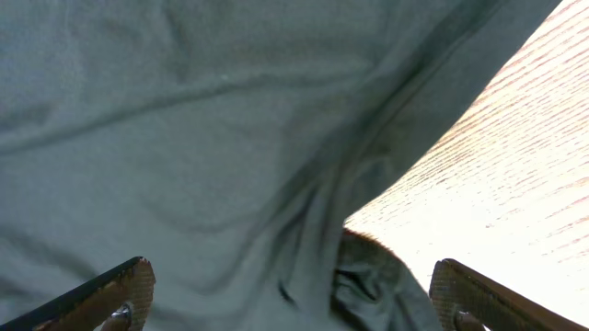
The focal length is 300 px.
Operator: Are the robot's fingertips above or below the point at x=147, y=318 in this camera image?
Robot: The robot's fingertips appear above the point at x=147, y=318 in the camera image.
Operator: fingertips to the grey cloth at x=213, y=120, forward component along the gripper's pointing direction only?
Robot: Around 132 millimetres to go.
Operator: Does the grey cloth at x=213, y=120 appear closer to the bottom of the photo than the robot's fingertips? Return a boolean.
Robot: False.
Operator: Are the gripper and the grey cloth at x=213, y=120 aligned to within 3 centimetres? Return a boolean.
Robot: False
